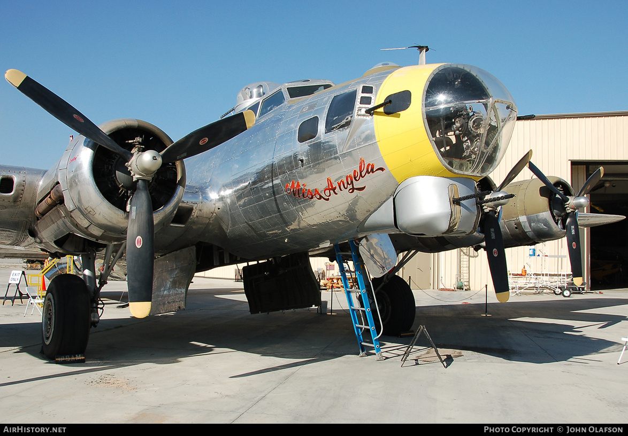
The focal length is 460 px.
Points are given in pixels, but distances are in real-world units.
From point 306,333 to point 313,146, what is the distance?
508 centimetres

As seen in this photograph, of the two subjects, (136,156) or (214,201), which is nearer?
(136,156)

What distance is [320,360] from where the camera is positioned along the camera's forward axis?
272 inches

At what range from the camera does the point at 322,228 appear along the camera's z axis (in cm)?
674

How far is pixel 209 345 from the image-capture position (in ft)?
27.7

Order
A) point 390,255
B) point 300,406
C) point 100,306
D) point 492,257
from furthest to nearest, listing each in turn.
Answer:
point 100,306, point 492,257, point 390,255, point 300,406

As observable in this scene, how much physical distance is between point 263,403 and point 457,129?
3.77 meters

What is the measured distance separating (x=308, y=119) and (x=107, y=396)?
4.26 metres

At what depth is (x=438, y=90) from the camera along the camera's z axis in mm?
5520

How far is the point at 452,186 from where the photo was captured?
5625mm

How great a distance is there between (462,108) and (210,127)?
343cm

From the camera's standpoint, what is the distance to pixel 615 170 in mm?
24531

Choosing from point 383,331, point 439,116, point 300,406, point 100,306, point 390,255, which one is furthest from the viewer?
point 100,306

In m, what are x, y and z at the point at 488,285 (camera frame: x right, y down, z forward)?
(9.60, 3.69, 25.33)

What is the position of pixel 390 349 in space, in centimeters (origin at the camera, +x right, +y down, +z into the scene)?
(132, 227, 796)

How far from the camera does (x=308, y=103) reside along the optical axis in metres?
6.90

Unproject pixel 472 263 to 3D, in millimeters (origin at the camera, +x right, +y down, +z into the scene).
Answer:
(8327, 2381, 24281)

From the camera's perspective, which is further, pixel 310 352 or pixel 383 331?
pixel 383 331

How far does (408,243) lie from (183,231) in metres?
4.71

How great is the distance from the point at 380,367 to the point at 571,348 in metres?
4.00

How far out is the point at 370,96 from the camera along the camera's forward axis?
19.6 ft

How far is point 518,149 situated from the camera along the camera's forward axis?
78.6ft

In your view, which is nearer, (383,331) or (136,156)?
(136,156)
